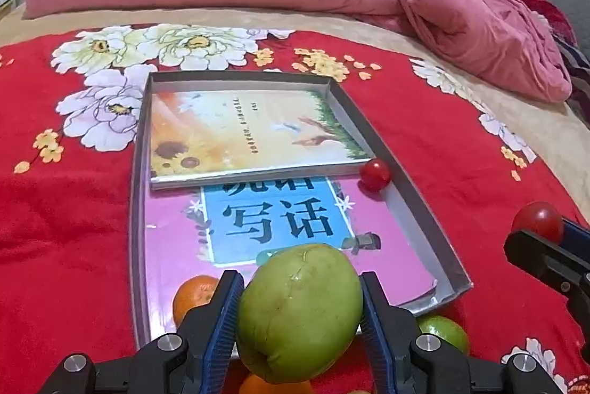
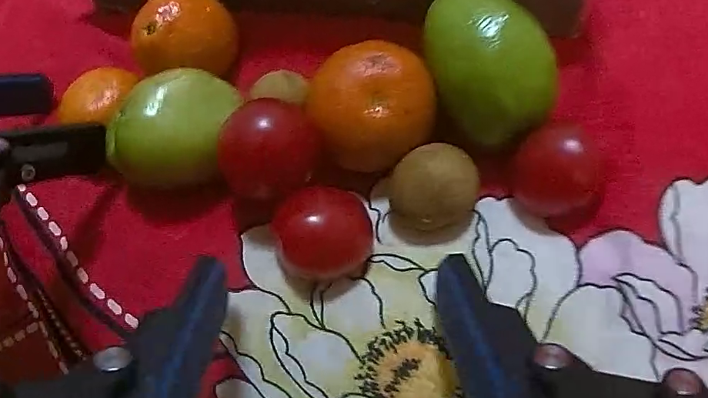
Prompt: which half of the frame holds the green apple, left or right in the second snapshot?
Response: left

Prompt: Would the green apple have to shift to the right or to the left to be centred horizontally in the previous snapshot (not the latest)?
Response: left

